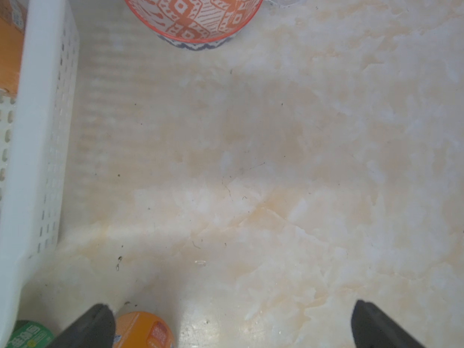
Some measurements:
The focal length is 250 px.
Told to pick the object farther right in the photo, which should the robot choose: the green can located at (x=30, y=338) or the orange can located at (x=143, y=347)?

The orange can.

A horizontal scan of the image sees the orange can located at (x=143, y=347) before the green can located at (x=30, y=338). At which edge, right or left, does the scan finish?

Left.

